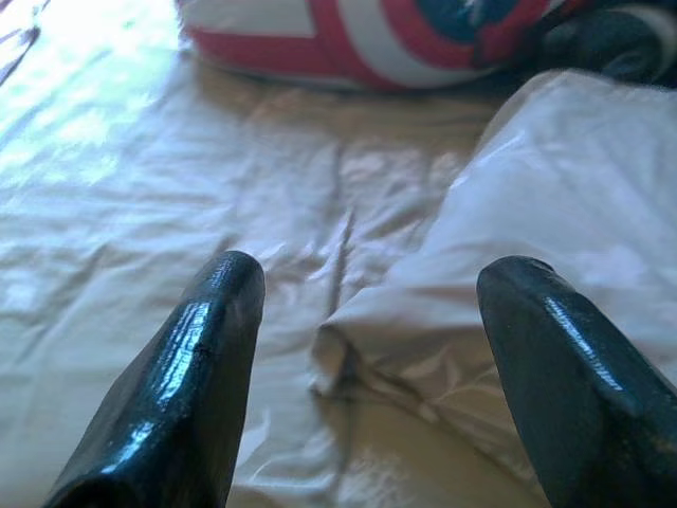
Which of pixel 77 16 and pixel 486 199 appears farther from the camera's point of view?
pixel 77 16

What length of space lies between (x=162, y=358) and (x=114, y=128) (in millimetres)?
693

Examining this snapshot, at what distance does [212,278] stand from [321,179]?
53.6 centimetres

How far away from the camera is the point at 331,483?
35.0 centimetres

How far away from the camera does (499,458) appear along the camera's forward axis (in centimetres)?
34.4

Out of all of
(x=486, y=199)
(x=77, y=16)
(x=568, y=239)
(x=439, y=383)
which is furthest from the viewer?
(x=77, y=16)

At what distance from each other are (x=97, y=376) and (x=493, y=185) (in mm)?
448

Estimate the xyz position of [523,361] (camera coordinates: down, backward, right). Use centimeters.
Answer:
(2.1, -8.4, 3.6)

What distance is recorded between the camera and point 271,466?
0.353m

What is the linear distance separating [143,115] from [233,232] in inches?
12.03

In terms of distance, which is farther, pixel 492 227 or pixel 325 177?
pixel 325 177

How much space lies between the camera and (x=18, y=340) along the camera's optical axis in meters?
0.406

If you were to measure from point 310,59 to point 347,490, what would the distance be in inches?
24.54

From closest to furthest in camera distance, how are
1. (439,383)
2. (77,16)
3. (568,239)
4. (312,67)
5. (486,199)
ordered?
(439,383)
(568,239)
(486,199)
(312,67)
(77,16)

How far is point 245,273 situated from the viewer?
0.093 meters

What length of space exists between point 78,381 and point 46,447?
0.187 ft

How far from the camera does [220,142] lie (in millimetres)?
644

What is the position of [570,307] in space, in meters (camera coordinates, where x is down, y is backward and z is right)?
(0.009, -0.074, 0.040)

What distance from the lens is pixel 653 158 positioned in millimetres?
502

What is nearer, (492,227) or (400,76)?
(492,227)

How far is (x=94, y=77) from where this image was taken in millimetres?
723

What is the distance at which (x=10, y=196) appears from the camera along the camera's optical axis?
1.723 ft

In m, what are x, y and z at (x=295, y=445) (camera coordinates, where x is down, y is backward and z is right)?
(0.162, -0.366, -0.041)
